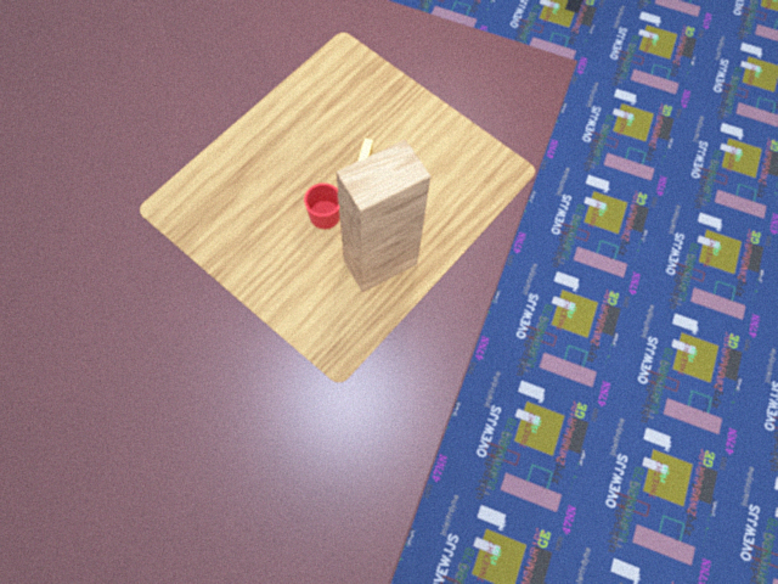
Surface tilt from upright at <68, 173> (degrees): 90
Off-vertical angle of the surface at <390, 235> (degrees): 0
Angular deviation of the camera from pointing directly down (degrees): 22
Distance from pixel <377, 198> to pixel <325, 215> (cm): 17.7
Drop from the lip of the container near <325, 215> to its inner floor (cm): 3.3
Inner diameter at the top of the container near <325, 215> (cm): 3.8
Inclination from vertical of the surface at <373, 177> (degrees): 90
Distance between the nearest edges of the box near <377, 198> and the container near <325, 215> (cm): 4.1
